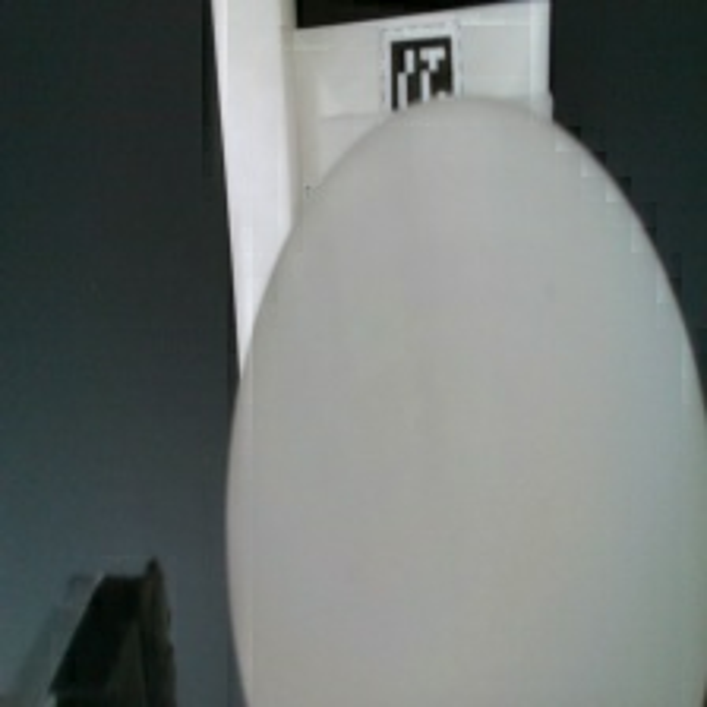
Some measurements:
**Question:** So how far away from us is the spot at pixel <667, 83> in this picture?
**Answer:** Roughly 6.9 inches

**Question:** Please give distance of the spot at pixel <383, 83> from the spot at pixel <667, 83>.
**Answer:** Roughly 3.9 inches

**Question:** Could you tell me how far apart the spot at pixel <342, 127> and the spot at pixel <285, 219> really are?
**Answer:** Roughly 1.3 inches

**Question:** Please tell me the depth of the spot at pixel <323, 29> as seen from the camera.
**Answer:** Roughly 6.8 inches

